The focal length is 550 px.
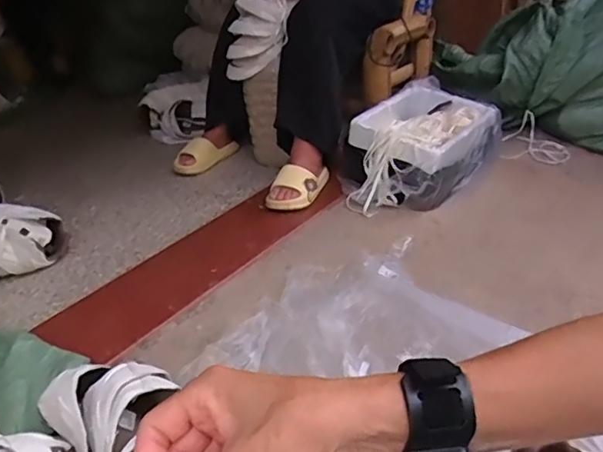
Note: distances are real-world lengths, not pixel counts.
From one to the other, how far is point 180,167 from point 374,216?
0.580 m

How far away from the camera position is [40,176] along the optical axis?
246.4cm

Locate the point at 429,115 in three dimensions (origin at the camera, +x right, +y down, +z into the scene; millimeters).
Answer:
(333, -287, 1454)

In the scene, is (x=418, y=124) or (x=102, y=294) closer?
(x=102, y=294)

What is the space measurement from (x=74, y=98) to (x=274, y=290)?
177.2 centimetres

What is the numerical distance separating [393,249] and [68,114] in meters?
1.830

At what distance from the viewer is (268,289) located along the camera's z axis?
1101mm

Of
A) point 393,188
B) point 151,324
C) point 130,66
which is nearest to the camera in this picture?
point 151,324

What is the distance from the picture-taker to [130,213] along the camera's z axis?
1.391 metres

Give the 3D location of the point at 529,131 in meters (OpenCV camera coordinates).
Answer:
(0.654, -0.273, 1.615)

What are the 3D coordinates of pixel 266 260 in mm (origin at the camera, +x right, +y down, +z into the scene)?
(-76, 74, 1191)

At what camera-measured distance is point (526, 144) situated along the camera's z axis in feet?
5.270

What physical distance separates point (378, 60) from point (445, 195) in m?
0.438

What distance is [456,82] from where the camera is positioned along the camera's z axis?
161.3cm

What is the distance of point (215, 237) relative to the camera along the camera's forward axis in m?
1.261

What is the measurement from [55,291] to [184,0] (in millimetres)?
1482

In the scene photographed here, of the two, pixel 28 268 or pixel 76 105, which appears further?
pixel 76 105

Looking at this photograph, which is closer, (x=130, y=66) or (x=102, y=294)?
(x=102, y=294)

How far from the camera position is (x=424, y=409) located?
0.288 meters

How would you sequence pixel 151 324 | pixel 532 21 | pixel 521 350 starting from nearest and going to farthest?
pixel 521 350 → pixel 151 324 → pixel 532 21

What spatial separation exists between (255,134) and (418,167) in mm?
484

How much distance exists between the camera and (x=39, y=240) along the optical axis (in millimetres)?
1193

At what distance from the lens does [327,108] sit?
1418 millimetres
